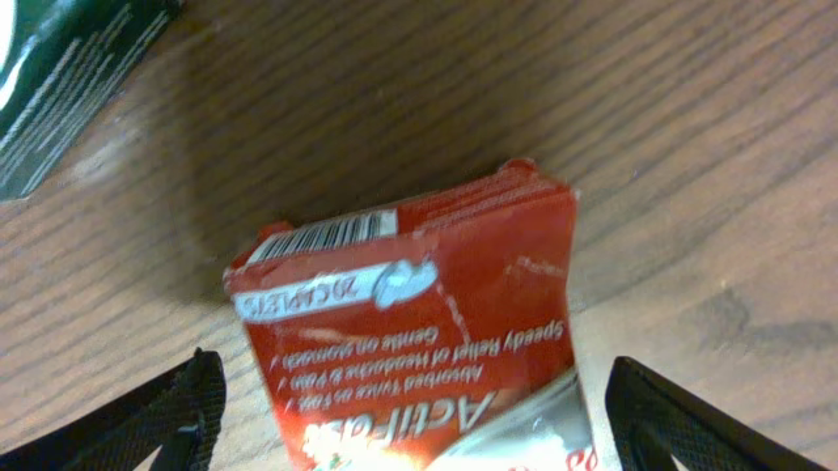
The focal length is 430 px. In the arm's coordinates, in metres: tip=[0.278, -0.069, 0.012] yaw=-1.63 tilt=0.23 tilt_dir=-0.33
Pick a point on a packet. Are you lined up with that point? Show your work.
Packet: at (400, 301)
Going straight down, the gripper lands at: (414, 389)
Offset right in the picture ≈ -0.003 m
Offset up in the picture ≈ 0.026 m
Picture right, in the arm's axes = (cos(yaw), sin(yaw)) = (cos(-1.63), sin(-1.63)) = (-0.059, -0.998)
Picture up, in the arm's axes = (-sin(yaw), cos(yaw)) = (0.998, -0.059)
Move = offset right × picture right + offset up × picture up = -0.003 × (-0.059, -0.998) + 0.026 × (0.998, -0.059) = (0.026, 0.001) m
Target = tip + move = (0.278, -0.069) + (0.026, 0.001) = (0.304, -0.068) m
Distance to move = √(0.026² + 0.001²) = 0.026 m
Lined up (within 0.02 m)? 0.026 ≥ 0.02, so no
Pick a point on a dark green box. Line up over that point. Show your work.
Dark green box: at (73, 41)
Going straight down, the gripper lands at: (414, 389)
Offset right in the picture ≈ -0.065 m
Offset up in the picture ≈ 0.072 m
Picture right, in the arm's axes = (cos(yaw), sin(yaw)) = (cos(-1.63), sin(-1.63)) = (-0.059, -0.998)
Picture up, in the arm's axes = (-sin(yaw), cos(yaw)) = (0.998, -0.059)
Move = offset right × picture right + offset up × picture up = -0.065 × (-0.059, -0.998) + 0.072 × (0.998, -0.059) = (0.076, 0.061) m
Target = tip + move = (0.278, -0.069) + (0.076, 0.061) = (0.354, -0.008) m
Distance to move = √(0.076² + 0.061²) = 0.097 m
Already lined up (within 0.02 m)? 0.097 ≥ 0.02, so no
